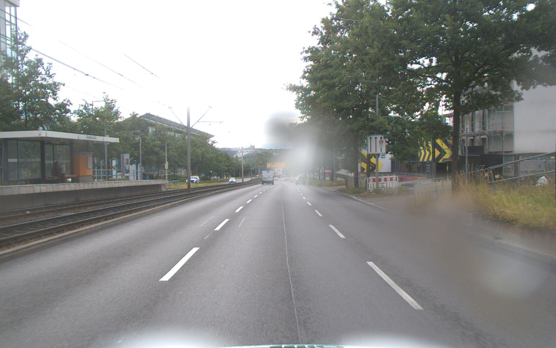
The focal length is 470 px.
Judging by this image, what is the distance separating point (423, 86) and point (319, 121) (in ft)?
54.3

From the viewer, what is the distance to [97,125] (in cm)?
5971

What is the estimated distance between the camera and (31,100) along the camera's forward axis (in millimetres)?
43896

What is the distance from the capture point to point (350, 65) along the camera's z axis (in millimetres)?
18993

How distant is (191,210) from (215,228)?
5.97m

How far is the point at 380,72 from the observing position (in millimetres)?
16111

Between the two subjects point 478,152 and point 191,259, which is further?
point 478,152

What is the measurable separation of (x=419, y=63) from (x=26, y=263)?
49.0ft

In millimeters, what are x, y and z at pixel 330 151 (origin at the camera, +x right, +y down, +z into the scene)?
(6628, -2586, 65133)

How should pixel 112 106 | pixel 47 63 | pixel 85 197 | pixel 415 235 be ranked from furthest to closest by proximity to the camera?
pixel 112 106 → pixel 47 63 → pixel 85 197 → pixel 415 235

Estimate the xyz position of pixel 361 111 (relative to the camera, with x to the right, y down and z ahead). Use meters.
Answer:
(6.12, -4.38, 36.25)

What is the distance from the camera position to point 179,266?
24.8ft

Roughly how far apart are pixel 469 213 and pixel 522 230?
286 centimetres

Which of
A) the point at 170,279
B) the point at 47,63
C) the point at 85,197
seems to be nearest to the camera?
the point at 170,279

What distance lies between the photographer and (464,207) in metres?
14.1

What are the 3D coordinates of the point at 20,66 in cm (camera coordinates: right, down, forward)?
(-2570, -980, 4594)

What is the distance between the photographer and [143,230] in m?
12.0

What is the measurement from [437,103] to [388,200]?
725 cm

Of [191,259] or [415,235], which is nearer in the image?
[191,259]

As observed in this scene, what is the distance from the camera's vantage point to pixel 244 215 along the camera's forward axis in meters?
17.0

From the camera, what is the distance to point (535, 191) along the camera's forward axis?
1359 centimetres

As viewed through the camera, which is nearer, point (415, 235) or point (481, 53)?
point (415, 235)

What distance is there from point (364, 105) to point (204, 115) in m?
14.0
